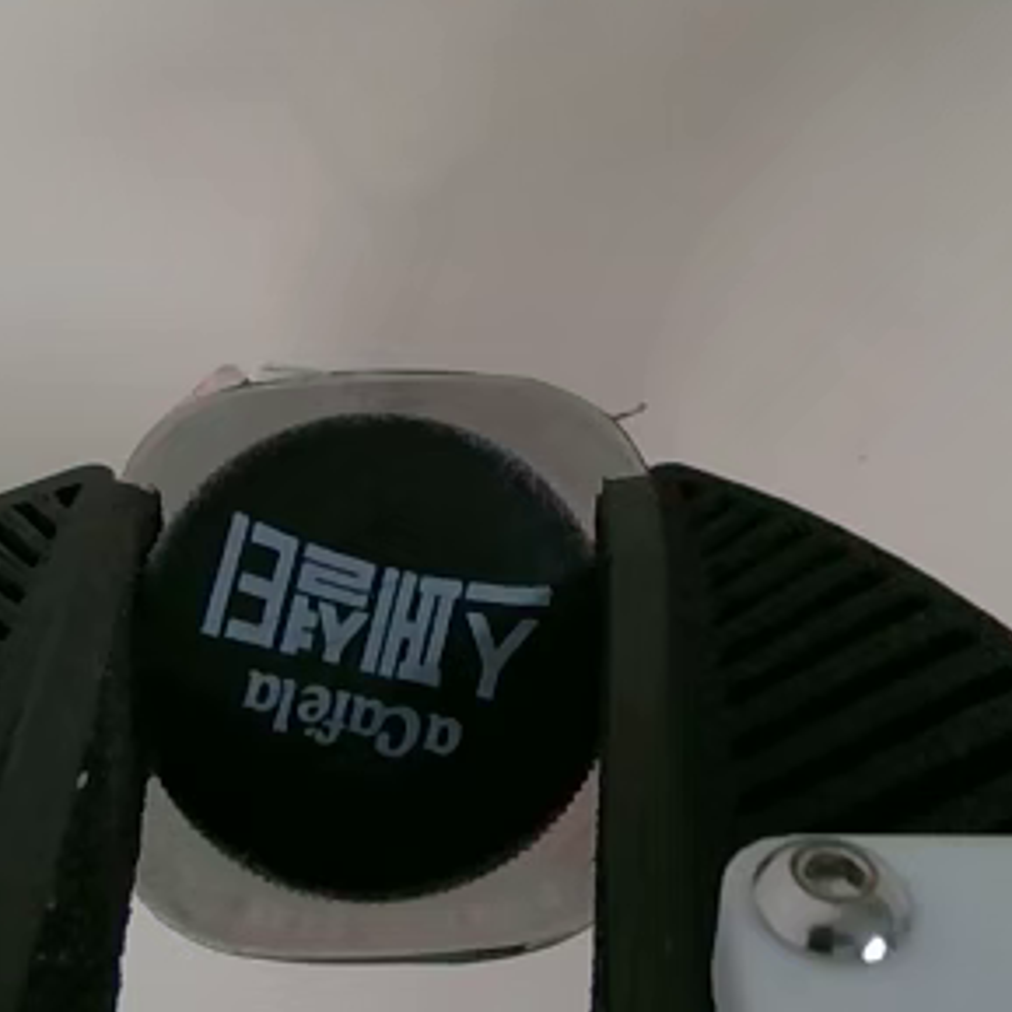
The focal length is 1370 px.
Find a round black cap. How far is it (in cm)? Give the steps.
Location: (362, 660)
Edge pixels: (367, 418), (367, 898)
Apparent size = 898 - 418 = 480 px
Physical size: about 3.8 cm
Distance from the camera = focal length * physical size / apparent size = 1370 * 3.8 / 480 = 10.8 cm
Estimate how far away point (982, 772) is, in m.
0.085
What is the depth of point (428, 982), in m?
0.274
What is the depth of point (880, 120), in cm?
32.8
